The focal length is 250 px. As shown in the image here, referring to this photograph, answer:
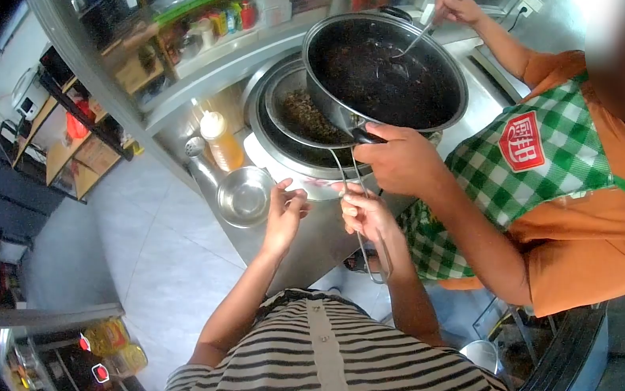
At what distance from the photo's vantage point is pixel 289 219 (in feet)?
1.22

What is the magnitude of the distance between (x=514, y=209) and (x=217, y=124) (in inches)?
23.55

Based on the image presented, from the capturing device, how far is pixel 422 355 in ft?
0.67

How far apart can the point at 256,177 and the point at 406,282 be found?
43.5 cm

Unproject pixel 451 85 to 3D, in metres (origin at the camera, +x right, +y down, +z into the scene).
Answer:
(0.290, -0.242, 0.423)

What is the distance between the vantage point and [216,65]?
0.45m

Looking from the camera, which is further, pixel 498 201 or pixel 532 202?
pixel 498 201

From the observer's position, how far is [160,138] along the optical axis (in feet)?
1.62

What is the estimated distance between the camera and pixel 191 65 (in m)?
1.16

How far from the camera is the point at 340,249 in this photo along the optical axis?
133.2 cm

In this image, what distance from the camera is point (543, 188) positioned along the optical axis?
0.24m

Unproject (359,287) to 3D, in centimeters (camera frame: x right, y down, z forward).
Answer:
(28.4, 56.7, 141.1)

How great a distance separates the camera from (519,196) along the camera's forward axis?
0.28 metres

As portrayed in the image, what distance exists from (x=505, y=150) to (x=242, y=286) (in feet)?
1.64

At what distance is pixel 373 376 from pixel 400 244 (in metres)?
0.24

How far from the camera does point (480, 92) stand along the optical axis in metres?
0.88

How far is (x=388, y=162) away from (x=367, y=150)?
34 millimetres

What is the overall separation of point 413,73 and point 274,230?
0.44 meters

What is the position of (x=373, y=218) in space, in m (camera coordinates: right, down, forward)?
(0.101, 0.038, 0.399)
